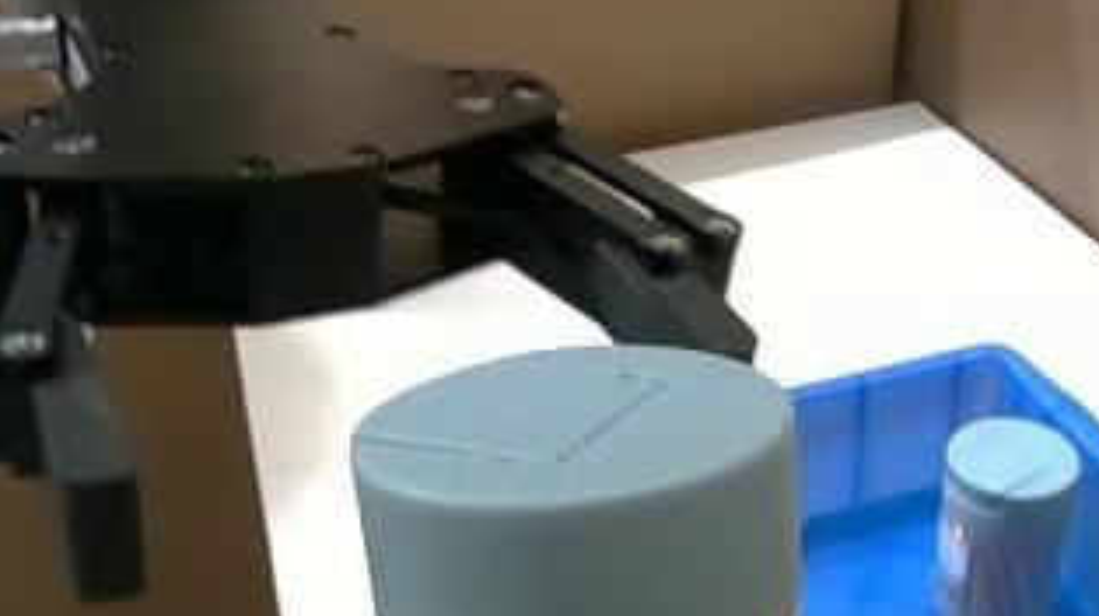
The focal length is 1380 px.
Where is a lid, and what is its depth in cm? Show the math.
Location: (579, 526)
Endpoints: (364, 530), (797, 509)
Apparent span = √((797 - 364)² + (530 - 509)²) = 434 px
Physical span ≈ 4.4 cm
Depth = focal length · physical span / apparent span = 1380 · 4.4 / 434 = 14.0 cm
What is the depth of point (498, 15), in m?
0.88
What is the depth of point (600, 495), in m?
0.13
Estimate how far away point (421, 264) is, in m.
0.22
